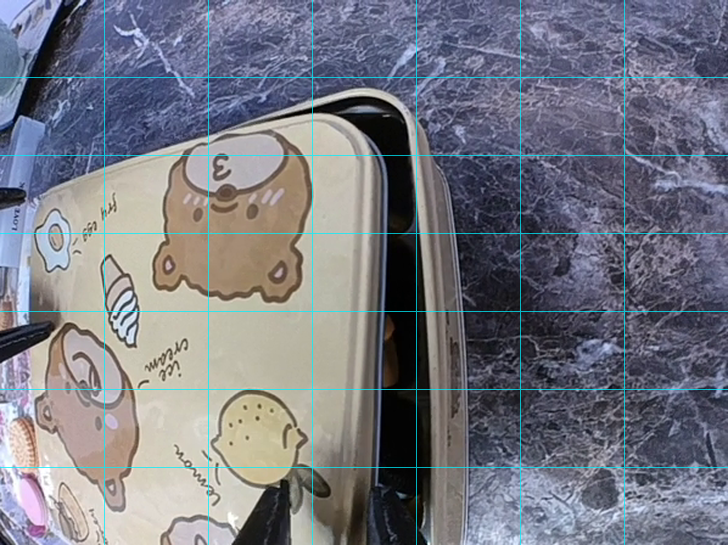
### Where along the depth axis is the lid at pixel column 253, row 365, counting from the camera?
I'd say 11.4 cm.

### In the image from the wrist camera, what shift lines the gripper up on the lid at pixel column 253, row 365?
Go 2.1 cm to the left and 1.9 cm up.

